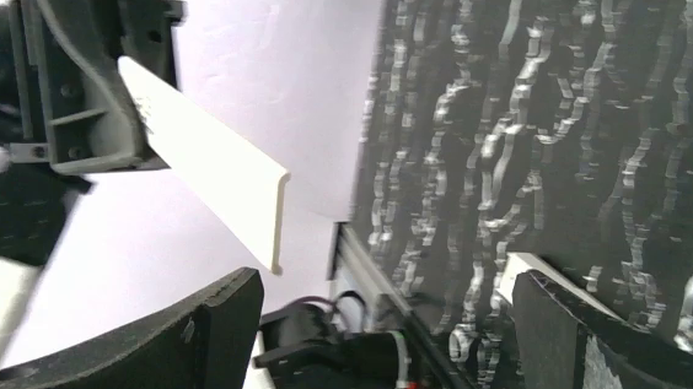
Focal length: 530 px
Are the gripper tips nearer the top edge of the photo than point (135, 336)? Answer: Yes.
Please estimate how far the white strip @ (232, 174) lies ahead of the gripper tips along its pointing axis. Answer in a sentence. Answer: The fingertips would draw even with the white strip @ (232, 174) after a forward move of 2.2 cm.
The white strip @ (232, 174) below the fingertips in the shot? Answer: No.
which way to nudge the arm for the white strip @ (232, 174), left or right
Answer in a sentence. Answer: Relative to the gripper, the white strip @ (232, 174) is on the left.
